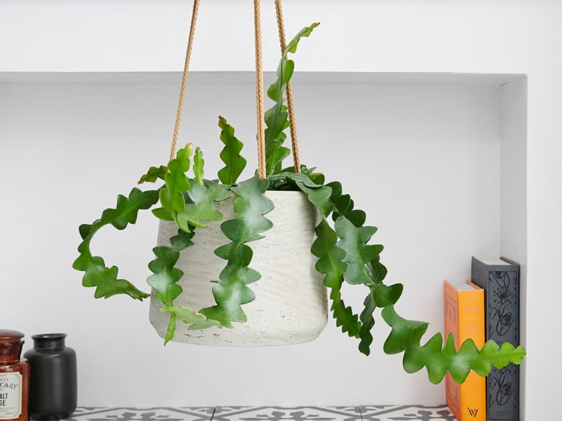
Going straight from the spot at pixel (389,151) to the black ceramic vase at (51,377) covers 1.8 ft.
The orange book at (464,330) sits 5.2 ft from the camera.
Measured from the camera, the jar lid is 5.2 ft away.
